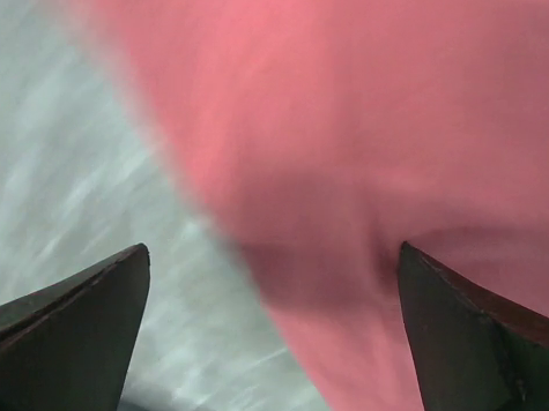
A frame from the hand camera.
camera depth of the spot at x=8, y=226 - 22.3 centimetres.
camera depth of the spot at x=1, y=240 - 23.0 centimetres.
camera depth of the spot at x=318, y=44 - 13.1 centimetres.
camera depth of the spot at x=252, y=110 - 14.7 centimetres.
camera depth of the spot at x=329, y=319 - 17.2 centimetres.
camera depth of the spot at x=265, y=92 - 14.3 centimetres.
